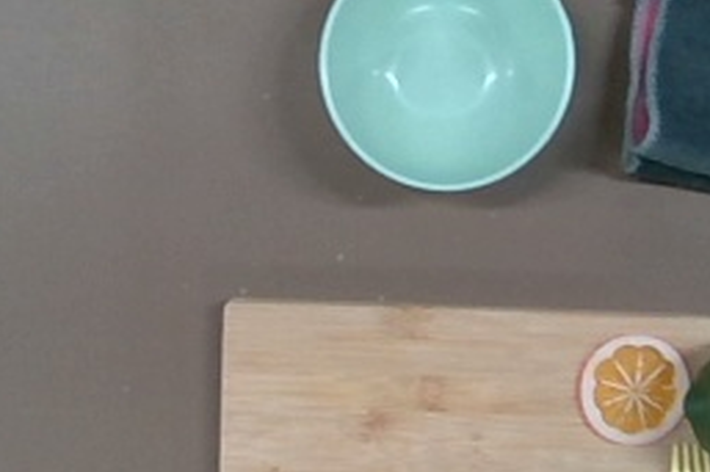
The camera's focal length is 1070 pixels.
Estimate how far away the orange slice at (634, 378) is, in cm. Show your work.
Actual span ≈ 5.5 cm
Endpoints: (634, 338), (634, 443)
Span in the image = 443 − 338 = 105 px
Depth = focal length × actual span / span in the image = 1070 × 5.5 / 105 = 56.0 cm
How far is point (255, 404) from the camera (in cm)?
56.3
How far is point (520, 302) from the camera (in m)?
0.57
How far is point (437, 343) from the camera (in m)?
0.56
